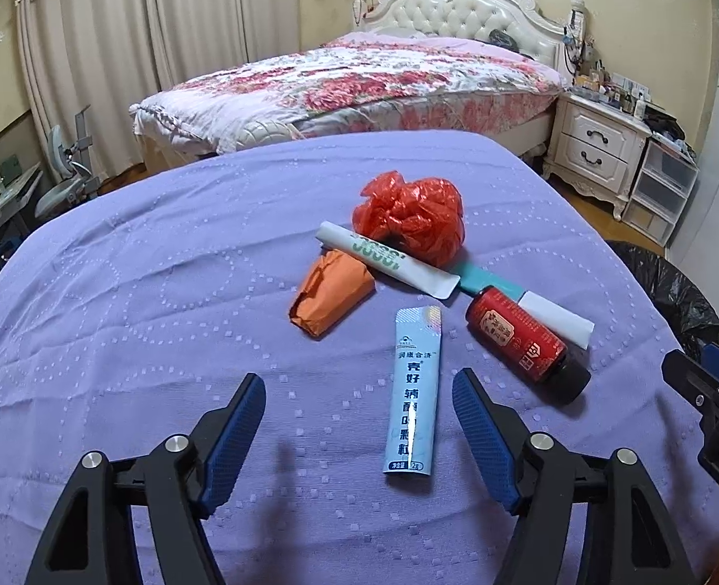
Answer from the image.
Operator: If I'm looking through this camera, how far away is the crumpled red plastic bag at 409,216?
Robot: About 18.7 centimeters from the camera.
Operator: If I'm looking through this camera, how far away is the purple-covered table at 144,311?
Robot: About 18.6 centimeters from the camera.
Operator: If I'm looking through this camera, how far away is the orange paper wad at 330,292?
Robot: About 17.1 centimeters from the camera.
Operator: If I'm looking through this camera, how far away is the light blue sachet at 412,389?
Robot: About 13.2 centimeters from the camera.
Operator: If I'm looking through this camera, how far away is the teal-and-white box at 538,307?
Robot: About 15.4 centimeters from the camera.
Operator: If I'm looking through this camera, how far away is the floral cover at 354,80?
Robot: About 64.0 centimeters from the camera.
